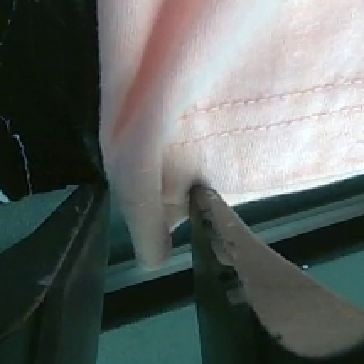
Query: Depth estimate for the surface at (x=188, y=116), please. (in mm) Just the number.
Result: 134
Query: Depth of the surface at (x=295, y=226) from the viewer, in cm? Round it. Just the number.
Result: 18
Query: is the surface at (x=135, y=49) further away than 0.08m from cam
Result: Yes
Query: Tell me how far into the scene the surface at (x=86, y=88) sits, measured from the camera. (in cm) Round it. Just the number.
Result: 13
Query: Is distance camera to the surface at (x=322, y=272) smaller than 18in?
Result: Yes
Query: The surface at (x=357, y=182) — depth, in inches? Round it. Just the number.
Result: 7
